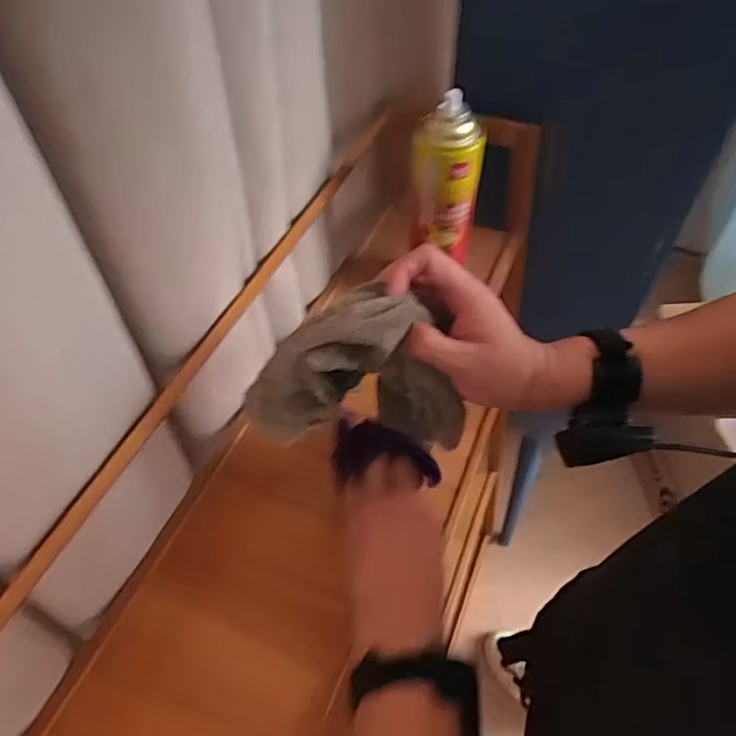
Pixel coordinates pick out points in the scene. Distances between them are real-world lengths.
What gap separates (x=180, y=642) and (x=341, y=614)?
0.457ft

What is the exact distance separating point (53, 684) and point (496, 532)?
129.1 centimetres

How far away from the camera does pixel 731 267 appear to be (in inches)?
61.86

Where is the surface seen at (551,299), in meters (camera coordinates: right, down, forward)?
(0.265, -0.100, 0.828)

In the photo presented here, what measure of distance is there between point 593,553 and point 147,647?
4.425ft

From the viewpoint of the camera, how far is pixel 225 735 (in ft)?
1.525

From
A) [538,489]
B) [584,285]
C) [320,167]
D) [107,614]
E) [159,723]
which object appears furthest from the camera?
[538,489]

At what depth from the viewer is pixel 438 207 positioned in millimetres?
623

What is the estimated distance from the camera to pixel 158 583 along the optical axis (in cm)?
51.4

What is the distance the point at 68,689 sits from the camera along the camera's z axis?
47.0 centimetres

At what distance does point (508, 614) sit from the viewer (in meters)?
1.585

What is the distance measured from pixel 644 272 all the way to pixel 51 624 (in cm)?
78.9

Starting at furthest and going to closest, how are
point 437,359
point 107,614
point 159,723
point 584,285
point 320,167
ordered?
point 584,285, point 320,167, point 107,614, point 159,723, point 437,359

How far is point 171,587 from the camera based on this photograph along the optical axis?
0.515 m

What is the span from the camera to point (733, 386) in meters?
0.422

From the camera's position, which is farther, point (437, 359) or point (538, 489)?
point (538, 489)

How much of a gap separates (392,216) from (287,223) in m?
0.263

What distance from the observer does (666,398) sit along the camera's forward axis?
0.438 m

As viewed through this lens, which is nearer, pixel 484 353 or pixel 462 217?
pixel 484 353

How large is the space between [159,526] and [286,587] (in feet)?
0.431

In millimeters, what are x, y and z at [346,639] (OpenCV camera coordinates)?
(-19, 238, 506)

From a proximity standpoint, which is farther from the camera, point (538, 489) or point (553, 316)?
point (538, 489)

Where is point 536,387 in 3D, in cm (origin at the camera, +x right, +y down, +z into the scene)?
(12.2, 1.4, 41.4)
